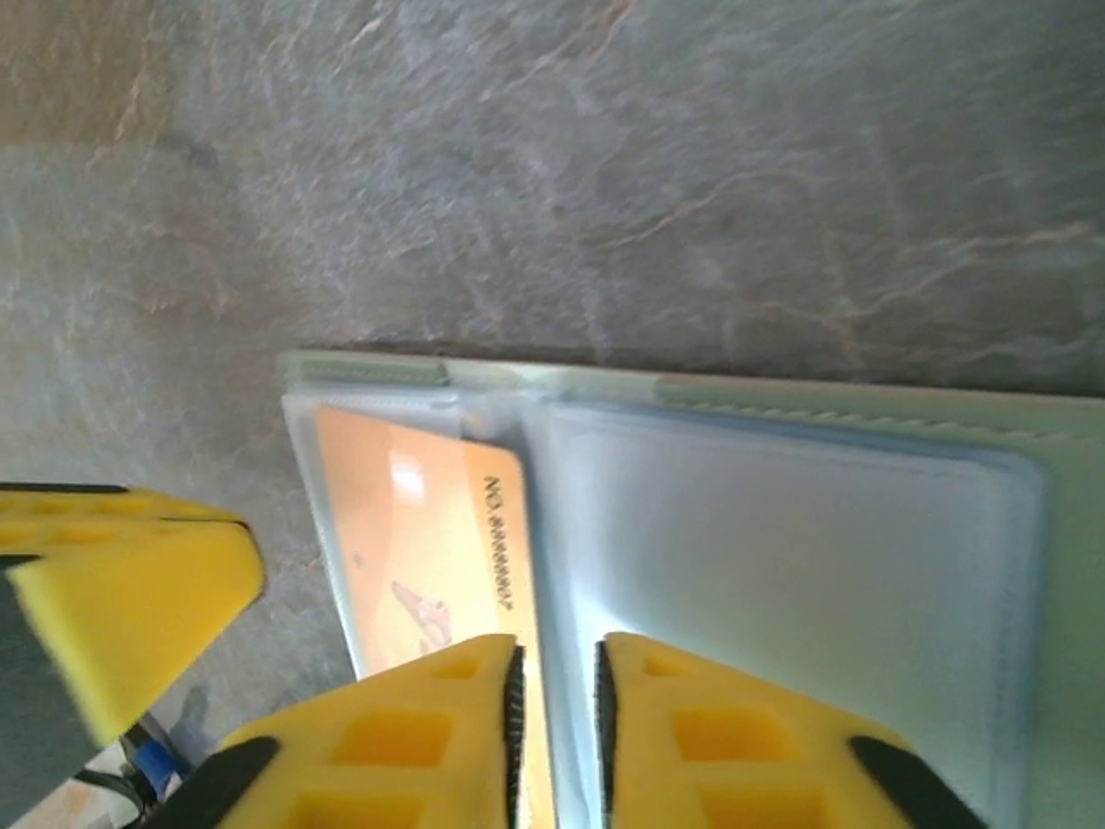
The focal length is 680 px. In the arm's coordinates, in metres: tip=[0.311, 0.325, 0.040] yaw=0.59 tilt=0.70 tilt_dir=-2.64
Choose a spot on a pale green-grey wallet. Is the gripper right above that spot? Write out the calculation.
Pale green-grey wallet: at (726, 389)
Where the gripper would land: (630, 603)
Offset right in the image ≈ 0.010 m
Offset up in the image ≈ 0.037 m
Image right, in the arm's axes = (cos(yaw), sin(yaw)) = (cos(0.59), sin(0.59)) = (0.831, 0.556)
Image up, in the arm's axes = (-sin(yaw), cos(yaw)) = (-0.556, 0.831)
Move = offset right × image right + offset up × image up = 0.010 × (0.831, 0.556) + 0.037 × (-0.556, 0.831) = (-0.012, 0.036) m
New position = tip + move = (0.311, 0.325) + (-0.012, 0.036) = (0.299, 0.361) m
Distance to move = √((-0.012)² + 0.036²) = 0.038 m
Lined up (within 0.02 m)? 0.038 ≥ 0.02, so no
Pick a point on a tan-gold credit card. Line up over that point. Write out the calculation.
Tan-gold credit card: at (416, 527)
Where the gripper would land: (630, 603)
Offset right in the image ≈ -0.051 m
Offset up in the image ≈ -0.006 m (measured in the arm's xy plane; from this camera angle, the point appears above the landing spot)
Image right, in the arm's axes = (cos(yaw), sin(yaw)) = (cos(0.59), sin(0.59)) = (0.831, 0.556)
Image up, in the arm's axes = (-sin(yaw), cos(yaw)) = (-0.556, 0.831)
Move = offset right × image right + offset up × image up = -0.051 × (0.831, 0.556) + (-0.006) × (-0.556, 0.831) = (-0.039, -0.033) m
New position = tip + move = (0.311, 0.325) + (-0.039, -0.033) = (0.272, 0.292) m
Distance to move = √((-0.039)² + (-0.033)²) = 0.051 m
Lined up before moving (within 0.02 m)? 0.051 ≥ 0.02, so no
